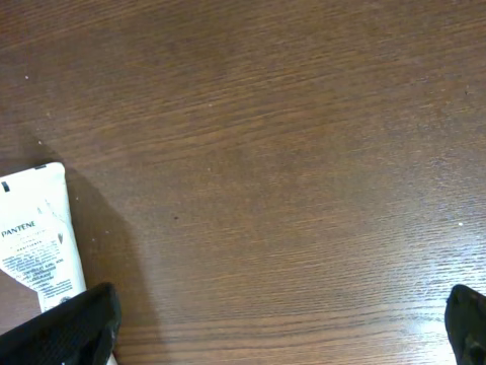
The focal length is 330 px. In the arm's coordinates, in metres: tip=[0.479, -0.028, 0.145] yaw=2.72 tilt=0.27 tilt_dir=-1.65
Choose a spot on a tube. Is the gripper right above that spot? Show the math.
Tube: pixel (14, 207)
Spot straight below the gripper: (301, 194)
Gap right in the image ≈ -0.207 m
Gap up in the image ≈ -0.010 m
Image right, in the arm's axes = (cos(yaw), sin(yaw)) = (cos(2.72), sin(2.72)) = (-0.912, 0.409)
Image up, in the arm's axes = (-sin(yaw), cos(yaw)) = (-0.409, -0.912)
Move = gap right × image right + gap up × image up = -0.207 × (-0.912, 0.409) + (-0.010) × (-0.409, -0.912) = (0.193, -0.076) m
New position = tip + move = (0.479, -0.028) + (0.193, -0.076) = (0.672, -0.104) m
Length of the move = √(0.193² + (-0.076)²) = 0.207 m
Lined up (within 0.02 m)? 0.207 ≥ 0.02, so no
